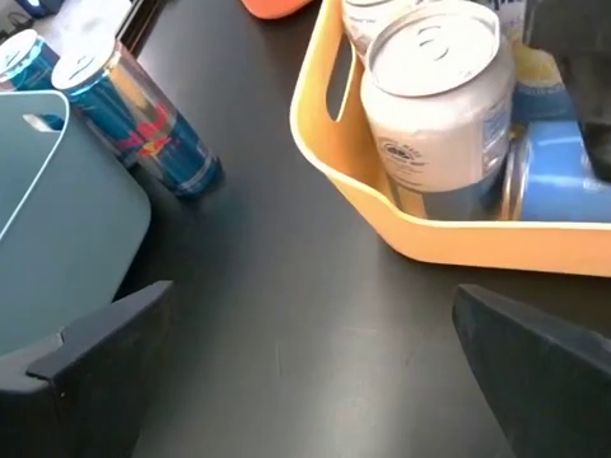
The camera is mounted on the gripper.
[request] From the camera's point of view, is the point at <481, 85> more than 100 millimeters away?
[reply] yes
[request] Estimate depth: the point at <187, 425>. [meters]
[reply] From the viewpoint of this photo, the point at <187, 425> is 0.270 meters away.
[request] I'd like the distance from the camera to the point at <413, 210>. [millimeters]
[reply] From where the picture was taken, the point at <413, 210> is about 243 millimeters away.
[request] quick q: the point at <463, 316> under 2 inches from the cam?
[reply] no
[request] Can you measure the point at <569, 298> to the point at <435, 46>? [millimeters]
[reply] The distance of the point at <569, 298> from the point at <435, 46> is about 154 millimeters.
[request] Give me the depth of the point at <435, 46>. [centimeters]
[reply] The point at <435, 46> is at a depth of 18.1 centimeters.
